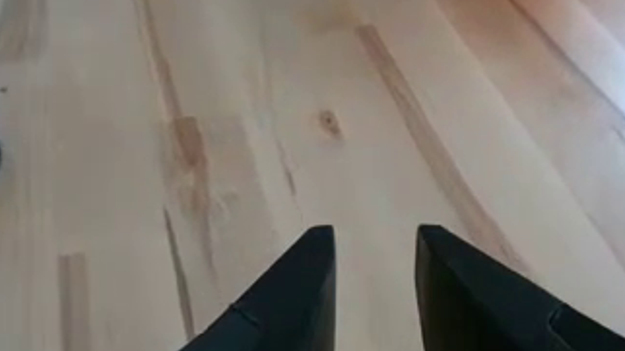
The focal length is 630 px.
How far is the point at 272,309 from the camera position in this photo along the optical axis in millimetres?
74

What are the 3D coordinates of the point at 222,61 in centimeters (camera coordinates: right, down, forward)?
(-4.7, -6.1, 33.3)

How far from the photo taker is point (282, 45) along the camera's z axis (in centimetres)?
34.3

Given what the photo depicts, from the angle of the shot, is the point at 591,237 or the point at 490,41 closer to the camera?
the point at 591,237

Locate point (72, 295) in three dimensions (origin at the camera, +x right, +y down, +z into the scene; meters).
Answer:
(-0.091, 0.046, 0.244)

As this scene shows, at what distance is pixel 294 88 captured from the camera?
32.1 centimetres

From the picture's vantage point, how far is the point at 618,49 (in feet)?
1.142

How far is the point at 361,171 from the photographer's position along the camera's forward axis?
11.30 inches

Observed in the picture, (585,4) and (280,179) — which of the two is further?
(585,4)

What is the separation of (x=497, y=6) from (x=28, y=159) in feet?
0.886

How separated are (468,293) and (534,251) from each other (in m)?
0.196

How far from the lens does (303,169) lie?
0.941 ft

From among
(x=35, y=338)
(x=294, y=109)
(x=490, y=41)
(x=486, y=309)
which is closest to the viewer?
(x=486, y=309)

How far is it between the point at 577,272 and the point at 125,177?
19.6cm

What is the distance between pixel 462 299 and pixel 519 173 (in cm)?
22.0

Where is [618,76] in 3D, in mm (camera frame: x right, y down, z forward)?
(165, -53, 333)

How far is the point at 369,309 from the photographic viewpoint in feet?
0.797

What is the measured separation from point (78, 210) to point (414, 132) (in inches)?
6.13

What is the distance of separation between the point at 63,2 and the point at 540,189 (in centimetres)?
27.9

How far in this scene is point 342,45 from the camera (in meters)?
0.344

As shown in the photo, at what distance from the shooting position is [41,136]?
0.295m

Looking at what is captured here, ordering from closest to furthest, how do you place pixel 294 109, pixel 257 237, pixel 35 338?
pixel 35 338, pixel 257 237, pixel 294 109

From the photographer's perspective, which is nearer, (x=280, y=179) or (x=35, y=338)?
(x=35, y=338)
